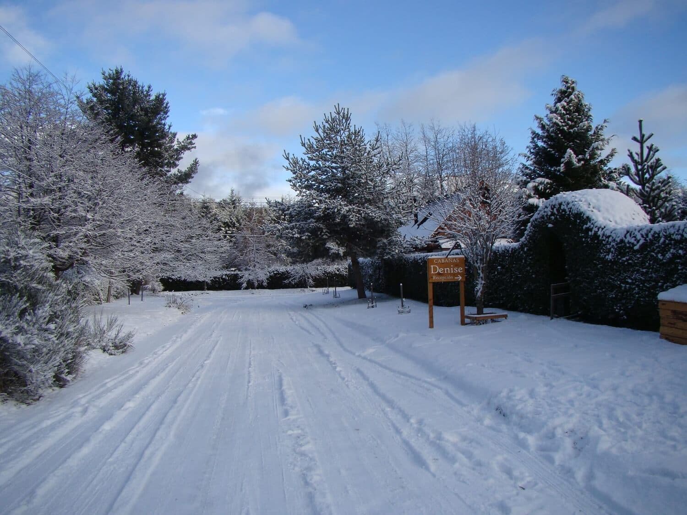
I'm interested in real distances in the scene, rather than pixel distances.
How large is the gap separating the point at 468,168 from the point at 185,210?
868 inches

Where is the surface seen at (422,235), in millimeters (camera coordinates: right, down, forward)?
(4483, -1281, 23516)

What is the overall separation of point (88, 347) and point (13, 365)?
2.03 metres

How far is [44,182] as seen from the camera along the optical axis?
11.9 meters

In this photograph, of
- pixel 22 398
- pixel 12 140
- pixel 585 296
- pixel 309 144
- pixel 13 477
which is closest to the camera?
pixel 13 477

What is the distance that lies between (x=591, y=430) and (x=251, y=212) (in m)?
45.1

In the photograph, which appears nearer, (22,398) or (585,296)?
(22,398)

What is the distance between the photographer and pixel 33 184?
12.0 m

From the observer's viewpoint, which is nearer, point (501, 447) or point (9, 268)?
point (501, 447)

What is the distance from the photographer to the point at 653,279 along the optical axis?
731cm

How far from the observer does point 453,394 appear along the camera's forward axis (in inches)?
218

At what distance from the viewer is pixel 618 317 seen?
26.5 ft

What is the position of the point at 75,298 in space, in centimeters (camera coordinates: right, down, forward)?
(-513, 79, 788)

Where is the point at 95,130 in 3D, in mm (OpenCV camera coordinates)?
(-9025, -4617, 14992)

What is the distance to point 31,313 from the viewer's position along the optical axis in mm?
6027

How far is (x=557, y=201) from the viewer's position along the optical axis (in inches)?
375

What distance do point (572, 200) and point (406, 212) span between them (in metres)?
10.2

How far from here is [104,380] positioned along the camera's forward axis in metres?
7.04

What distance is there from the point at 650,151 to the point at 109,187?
21172mm

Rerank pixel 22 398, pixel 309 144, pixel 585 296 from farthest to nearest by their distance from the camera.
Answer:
1. pixel 309 144
2. pixel 585 296
3. pixel 22 398

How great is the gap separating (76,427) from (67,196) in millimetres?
10024

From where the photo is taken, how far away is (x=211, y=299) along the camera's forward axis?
3025 centimetres

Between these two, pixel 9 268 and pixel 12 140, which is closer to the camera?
pixel 9 268
